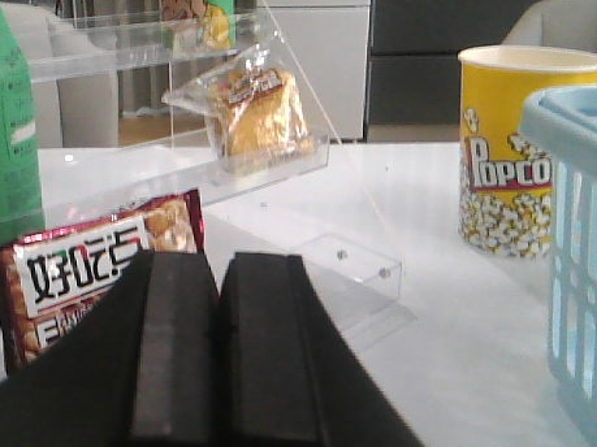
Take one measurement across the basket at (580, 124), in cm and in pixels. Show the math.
Actual size ≈ 20.3 cm
Opposite edges: (577, 87), (577, 422)
Size in pixels = 422 - 87 = 335 px
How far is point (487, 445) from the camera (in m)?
0.373
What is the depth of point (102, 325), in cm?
9.1
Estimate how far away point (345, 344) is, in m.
0.090
